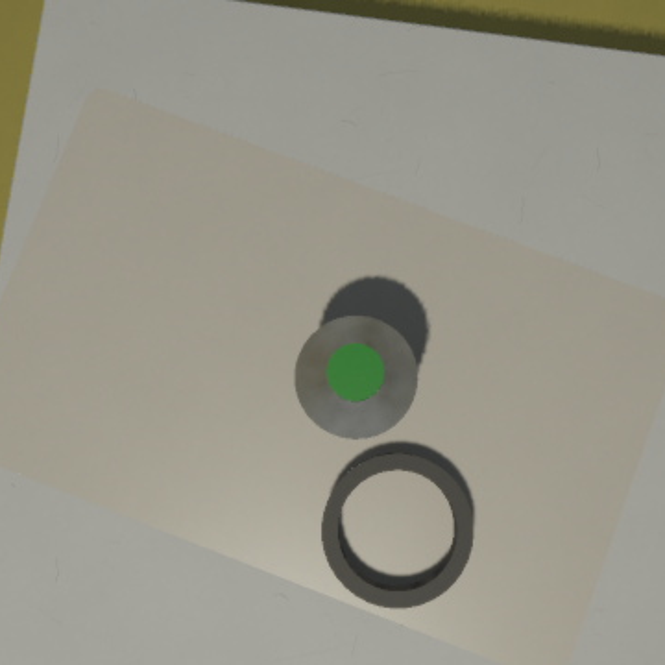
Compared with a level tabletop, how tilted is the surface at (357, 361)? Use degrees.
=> 0
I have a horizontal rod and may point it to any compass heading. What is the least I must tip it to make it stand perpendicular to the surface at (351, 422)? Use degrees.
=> 37
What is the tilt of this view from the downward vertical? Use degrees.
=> 6
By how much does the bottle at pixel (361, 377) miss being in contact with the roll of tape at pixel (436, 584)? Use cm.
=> 1.3
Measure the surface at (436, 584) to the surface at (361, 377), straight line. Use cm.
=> 18.1
